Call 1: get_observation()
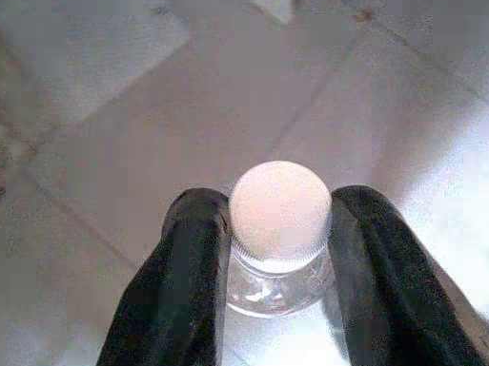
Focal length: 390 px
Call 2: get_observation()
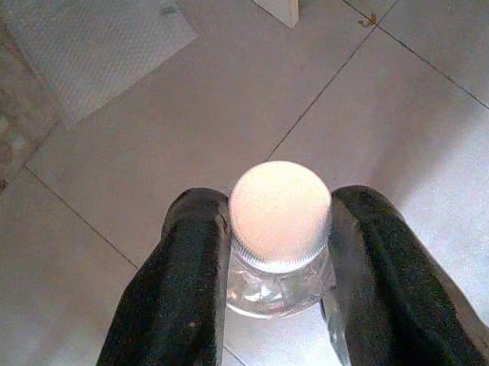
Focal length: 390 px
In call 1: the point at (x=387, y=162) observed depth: 61.4 cm
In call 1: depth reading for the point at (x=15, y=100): 76.3 cm
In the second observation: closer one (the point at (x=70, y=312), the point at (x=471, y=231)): the point at (x=471, y=231)
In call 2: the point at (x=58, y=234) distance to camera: 72.5 cm
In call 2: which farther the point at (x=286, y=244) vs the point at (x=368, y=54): the point at (x=368, y=54)
